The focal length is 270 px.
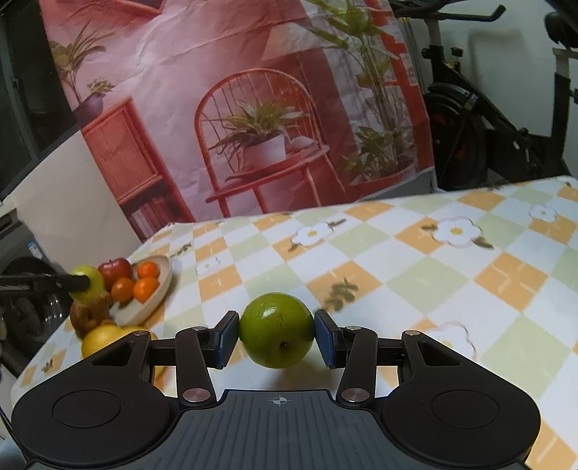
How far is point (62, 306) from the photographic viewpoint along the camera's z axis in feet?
3.151

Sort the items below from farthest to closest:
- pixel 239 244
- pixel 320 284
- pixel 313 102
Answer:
pixel 313 102 → pixel 239 244 → pixel 320 284

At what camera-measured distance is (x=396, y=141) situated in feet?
3.100

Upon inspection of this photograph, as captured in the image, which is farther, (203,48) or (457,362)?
(203,48)

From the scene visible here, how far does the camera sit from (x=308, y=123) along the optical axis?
846 millimetres

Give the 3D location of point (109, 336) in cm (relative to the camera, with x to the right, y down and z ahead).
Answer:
(-17.7, 8.8, 23.4)

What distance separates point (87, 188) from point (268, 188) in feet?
2.729

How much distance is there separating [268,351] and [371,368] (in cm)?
7.2

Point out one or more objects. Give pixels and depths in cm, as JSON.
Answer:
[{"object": "brownish fruit", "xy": [86, 317], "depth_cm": 29.9}, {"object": "checked tablecloth", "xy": [415, 274], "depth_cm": 21.6}, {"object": "darker green apple", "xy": [276, 329], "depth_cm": 13.0}, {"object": "plate", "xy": [164, 285], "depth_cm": 33.5}]

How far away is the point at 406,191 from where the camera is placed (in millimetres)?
1062

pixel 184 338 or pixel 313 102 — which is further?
pixel 313 102

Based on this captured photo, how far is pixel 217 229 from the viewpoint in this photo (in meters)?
0.494

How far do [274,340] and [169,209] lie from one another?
2.670 ft

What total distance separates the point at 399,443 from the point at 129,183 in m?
0.920

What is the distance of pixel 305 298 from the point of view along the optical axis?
250 millimetres

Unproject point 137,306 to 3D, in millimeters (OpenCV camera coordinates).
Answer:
(-204, 79, 350)

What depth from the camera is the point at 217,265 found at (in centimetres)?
37.2

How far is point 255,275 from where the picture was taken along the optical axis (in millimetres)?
315
